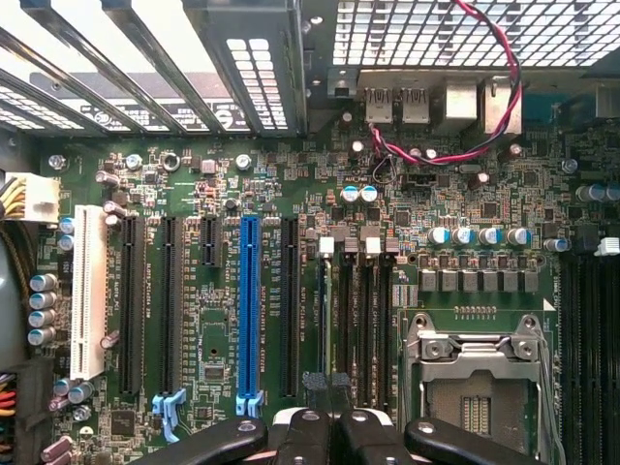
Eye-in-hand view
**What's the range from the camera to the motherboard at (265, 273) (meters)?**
Around 0.200 m.

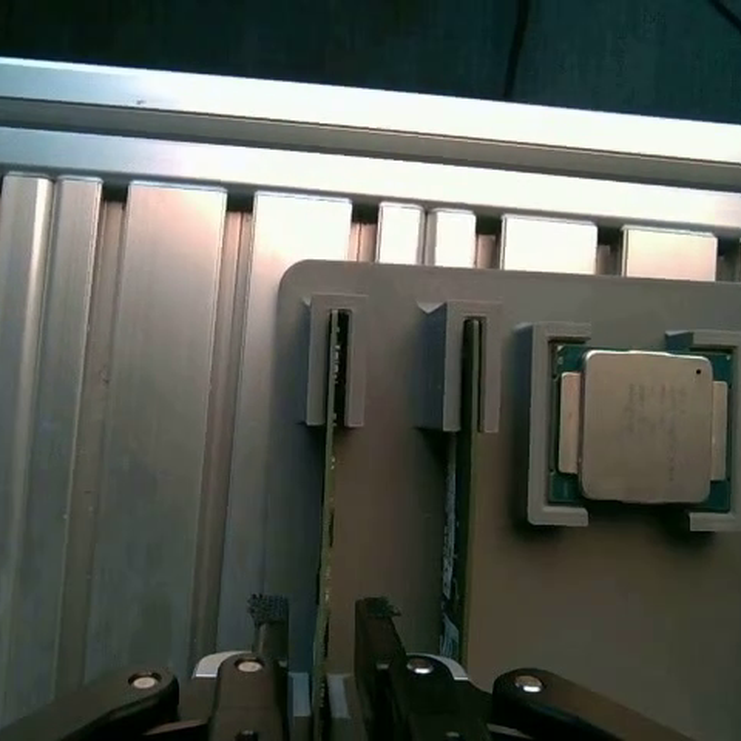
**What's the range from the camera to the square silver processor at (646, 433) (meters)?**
Around 0.171 m.

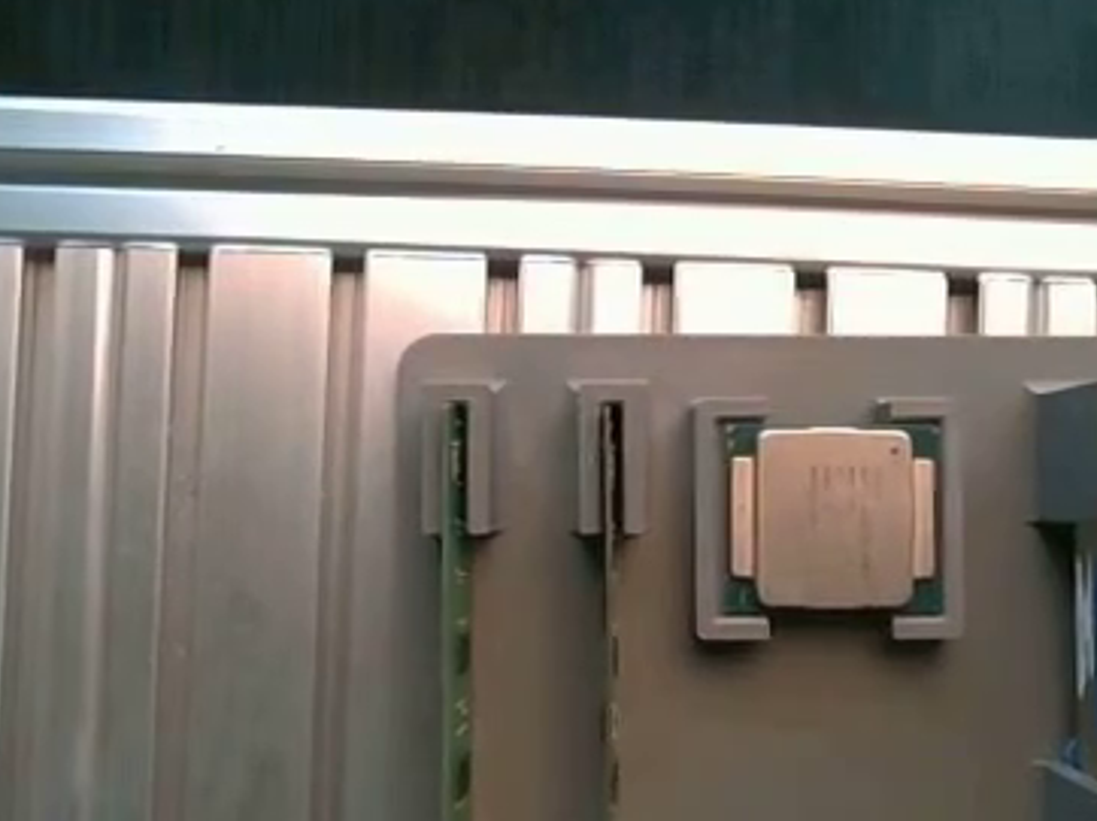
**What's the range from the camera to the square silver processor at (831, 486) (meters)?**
Around 0.286 m.

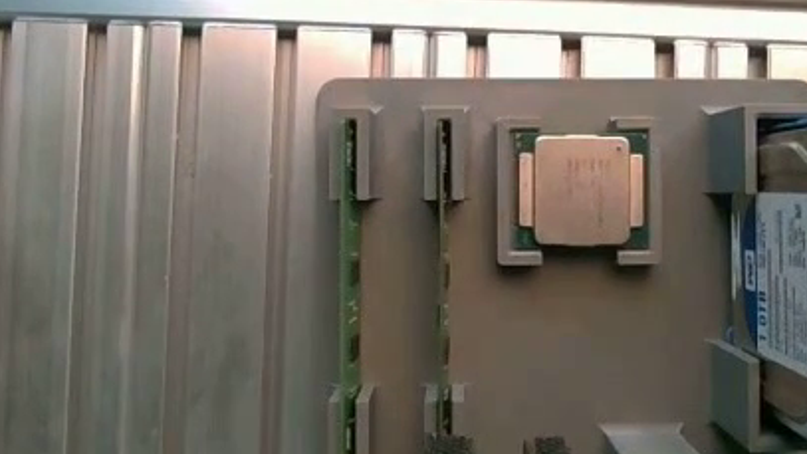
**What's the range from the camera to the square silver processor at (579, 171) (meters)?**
Around 0.306 m.

